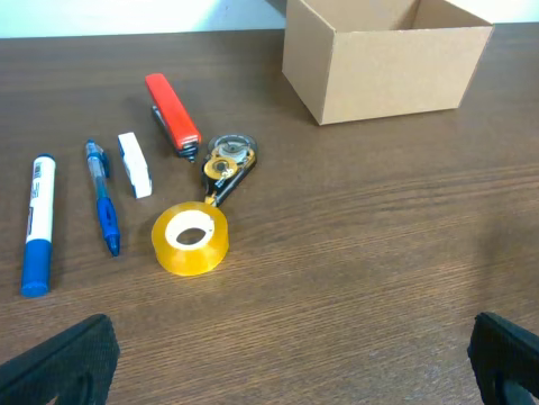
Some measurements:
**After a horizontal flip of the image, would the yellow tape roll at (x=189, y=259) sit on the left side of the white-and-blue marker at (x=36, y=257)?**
yes

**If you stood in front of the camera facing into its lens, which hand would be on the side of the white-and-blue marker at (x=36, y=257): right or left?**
right

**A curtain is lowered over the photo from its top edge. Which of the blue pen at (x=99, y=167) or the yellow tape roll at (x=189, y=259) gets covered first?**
the blue pen

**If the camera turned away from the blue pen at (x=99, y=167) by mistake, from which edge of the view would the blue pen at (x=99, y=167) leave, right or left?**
left

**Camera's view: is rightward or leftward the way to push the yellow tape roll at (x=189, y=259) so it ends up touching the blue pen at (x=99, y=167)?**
leftward

